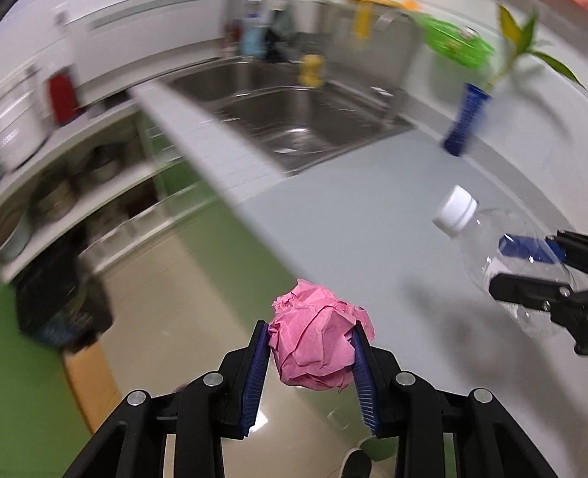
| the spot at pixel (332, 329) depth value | 110 mm. |
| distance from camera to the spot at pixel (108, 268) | 1120 mm. |
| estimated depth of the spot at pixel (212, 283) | 1171 mm. |
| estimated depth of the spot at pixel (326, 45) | 676 mm. |
